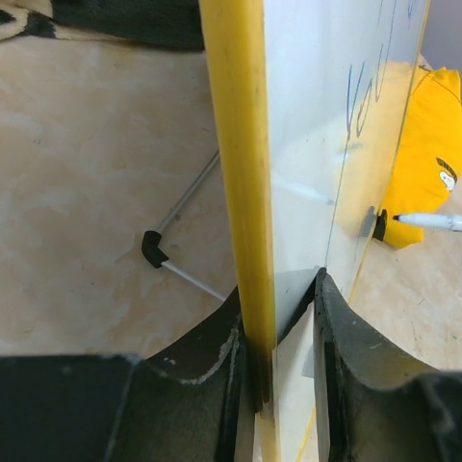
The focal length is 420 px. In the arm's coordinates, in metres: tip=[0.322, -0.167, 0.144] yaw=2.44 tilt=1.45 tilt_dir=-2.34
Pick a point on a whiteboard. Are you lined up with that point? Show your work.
Whiteboard: at (342, 45)
Where the gripper would land if it went straight down: (285, 285)
Offset right in the image ~ -0.025 m (as if seen from straight overhead; perspective puts the point's pixel right of the landing spot)
Offset up in the image ~ 0.028 m
Image right, in the arm's axes = (cos(yaw), sin(yaw)) = (cos(2.44), sin(2.44)) = (-0.764, 0.645)
Image up, in the arm's axes = (-sin(yaw), cos(yaw)) = (-0.645, -0.764)
Move = offset right * image right + offset up * image up = -0.025 * (-0.764, 0.645) + 0.028 * (-0.645, -0.764) = (0.001, -0.038) m
Goal = tip + move = (0.322, -0.167) + (0.001, -0.038) = (0.323, -0.205) m
Length of the move = sqrt(0.001**2 + (-0.038)**2) = 0.038 m
Lined up (within 0.02 m)? 0.038 >= 0.02, so no
